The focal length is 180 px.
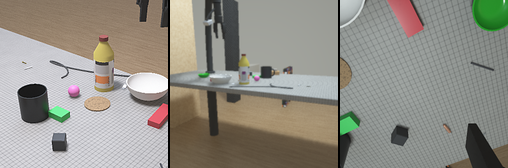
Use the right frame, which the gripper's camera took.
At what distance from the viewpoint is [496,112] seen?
20.15 inches

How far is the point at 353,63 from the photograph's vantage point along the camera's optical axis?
389 millimetres

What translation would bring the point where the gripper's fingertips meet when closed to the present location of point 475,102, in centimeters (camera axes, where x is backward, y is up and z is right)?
(-36.9, -1.5, 15.1)

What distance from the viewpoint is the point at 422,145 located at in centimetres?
53.6

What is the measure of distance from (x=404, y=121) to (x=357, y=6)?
296 mm

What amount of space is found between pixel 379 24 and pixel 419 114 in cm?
24.4

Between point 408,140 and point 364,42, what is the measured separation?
0.297m

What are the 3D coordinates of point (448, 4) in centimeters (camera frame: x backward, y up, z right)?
(-35.9, 15.6, 4.9)

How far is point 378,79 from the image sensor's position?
415mm

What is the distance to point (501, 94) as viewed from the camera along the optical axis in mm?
484

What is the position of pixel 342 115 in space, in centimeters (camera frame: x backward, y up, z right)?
(-44.7, -7.7, -20.0)

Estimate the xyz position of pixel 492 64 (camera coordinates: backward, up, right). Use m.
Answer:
(-0.438, 0.045, 0.165)

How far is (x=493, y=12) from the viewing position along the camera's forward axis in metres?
0.375

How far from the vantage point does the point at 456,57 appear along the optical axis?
415mm

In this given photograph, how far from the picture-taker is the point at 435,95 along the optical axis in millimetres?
457

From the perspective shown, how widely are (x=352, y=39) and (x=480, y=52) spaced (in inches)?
10.94

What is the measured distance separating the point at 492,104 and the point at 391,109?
0.888 ft

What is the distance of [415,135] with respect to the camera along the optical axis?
1.683ft

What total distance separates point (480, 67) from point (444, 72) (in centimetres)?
8.7
